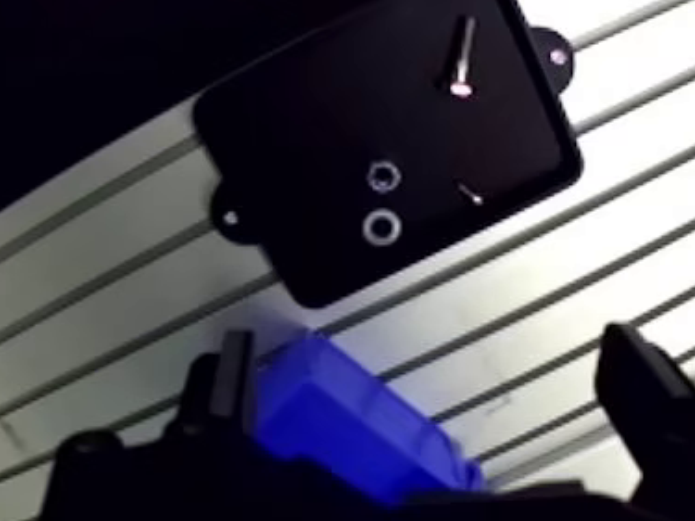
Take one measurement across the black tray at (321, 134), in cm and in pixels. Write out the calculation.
Real size ≈ 15.3 cm
Edges: (332, 22), (445, 247)
Size in pixels = √((445 - 332)² + (247 - 22)²) = 252 px
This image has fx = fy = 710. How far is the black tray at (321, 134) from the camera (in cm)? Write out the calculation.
Distance from the camera = focal length · real size / size in pixels = 710 · 15.3 / 252 = 43.1 cm
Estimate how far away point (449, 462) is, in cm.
46.0
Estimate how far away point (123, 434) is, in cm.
50.3
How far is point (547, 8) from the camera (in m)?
0.392
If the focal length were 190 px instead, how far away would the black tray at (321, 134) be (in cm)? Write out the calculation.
Distance from the camera = focal length · real size / size in pixels = 190 · 15.3 / 252 = 11.5 cm
